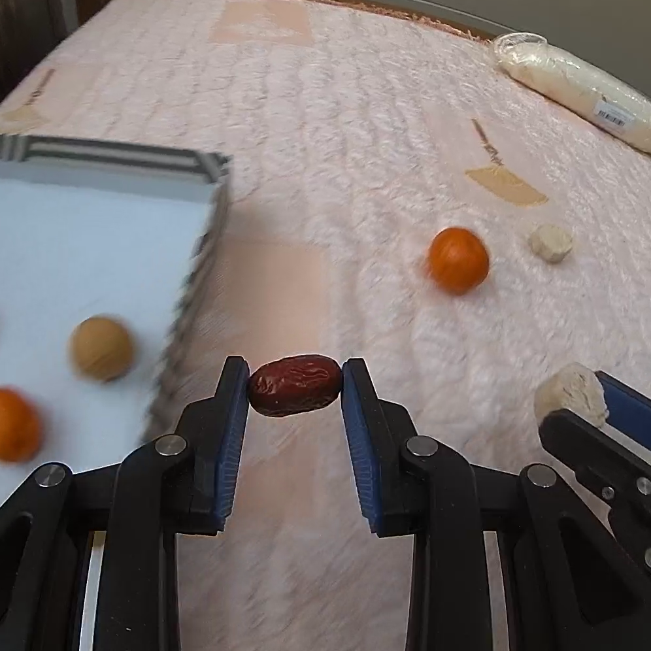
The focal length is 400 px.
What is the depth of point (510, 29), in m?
0.55
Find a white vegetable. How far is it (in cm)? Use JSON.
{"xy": [557, 74], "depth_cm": 33.6}
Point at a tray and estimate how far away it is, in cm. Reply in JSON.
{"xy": [53, 231], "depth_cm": 19.3}
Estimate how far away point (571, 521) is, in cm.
5.0
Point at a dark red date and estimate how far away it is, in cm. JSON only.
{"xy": [296, 384], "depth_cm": 11.1}
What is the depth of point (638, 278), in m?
0.23
